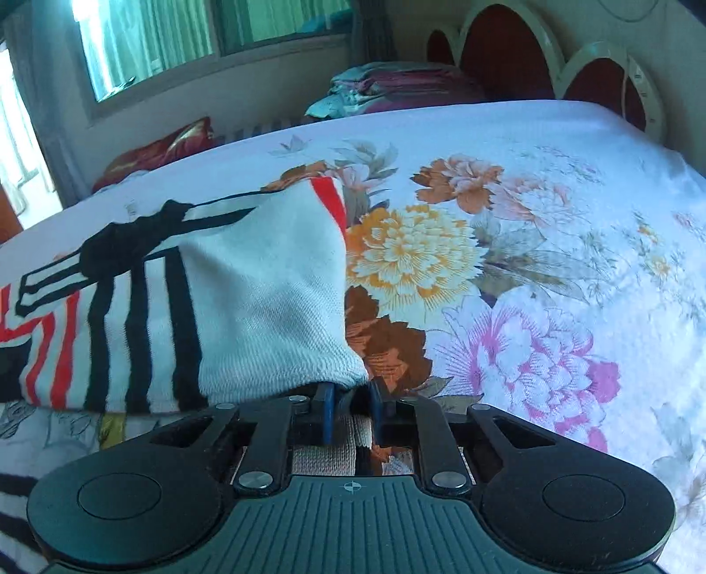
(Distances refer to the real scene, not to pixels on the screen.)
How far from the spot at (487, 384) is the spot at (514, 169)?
0.266 metres.

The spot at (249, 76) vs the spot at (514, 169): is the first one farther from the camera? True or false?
True.

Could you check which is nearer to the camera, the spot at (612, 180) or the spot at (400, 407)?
The spot at (400, 407).

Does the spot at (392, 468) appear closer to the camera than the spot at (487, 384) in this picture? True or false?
True.

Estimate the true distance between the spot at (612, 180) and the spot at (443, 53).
1.521 metres.

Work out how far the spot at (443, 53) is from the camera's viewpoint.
1.280 metres.

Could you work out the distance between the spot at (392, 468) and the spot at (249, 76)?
1.917 metres.

